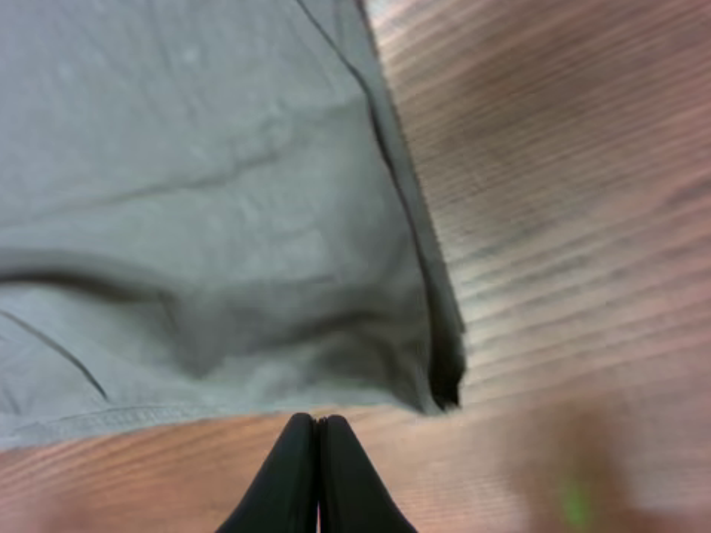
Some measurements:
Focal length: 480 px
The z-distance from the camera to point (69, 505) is 12.3 inches.
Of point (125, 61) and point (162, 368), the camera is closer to point (125, 61).
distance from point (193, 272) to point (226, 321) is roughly 1.0 inches
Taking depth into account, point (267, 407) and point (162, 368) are 2.0 inches apart.
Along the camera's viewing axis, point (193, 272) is 7.4 inches out.
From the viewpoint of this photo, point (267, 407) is 8.6 inches away.
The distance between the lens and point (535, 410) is 8.1 inches.
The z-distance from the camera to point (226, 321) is 7.8 inches.
